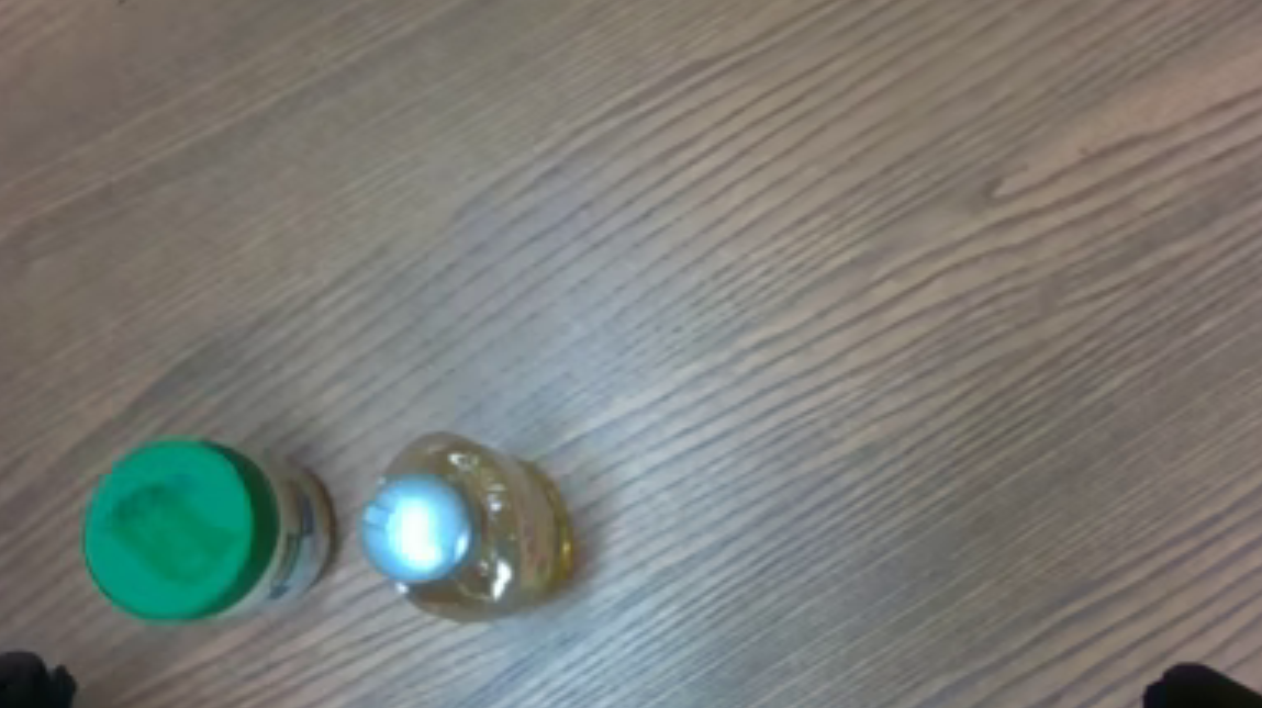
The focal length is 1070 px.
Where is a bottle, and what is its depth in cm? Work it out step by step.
Pixel: (466, 538)
Opposite edges: (433, 610), (510, 457)
Size in the image = sqrt((510 - 433)**2 + (610 - 457)**2) = 171 px
Real size ~ 6.2 cm
Depth = focal length * real size / size in the image = 1070 * 6.2 / 171 = 38.8 cm
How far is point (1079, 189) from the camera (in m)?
0.469
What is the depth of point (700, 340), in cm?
46.9
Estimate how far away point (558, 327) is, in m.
0.475
